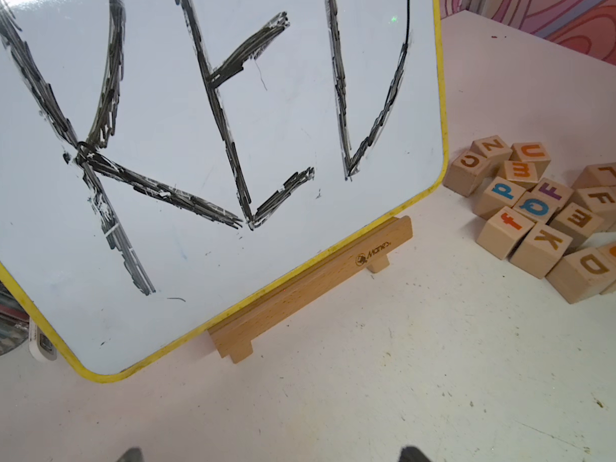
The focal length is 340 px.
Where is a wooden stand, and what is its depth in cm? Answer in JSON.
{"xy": [233, 333], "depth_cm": 24.8}
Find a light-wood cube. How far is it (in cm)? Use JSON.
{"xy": [583, 274], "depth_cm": 27.5}
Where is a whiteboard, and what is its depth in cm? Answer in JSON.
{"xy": [264, 104], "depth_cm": 22.2}
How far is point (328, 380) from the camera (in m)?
0.276
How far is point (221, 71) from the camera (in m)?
0.205
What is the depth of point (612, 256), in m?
0.276
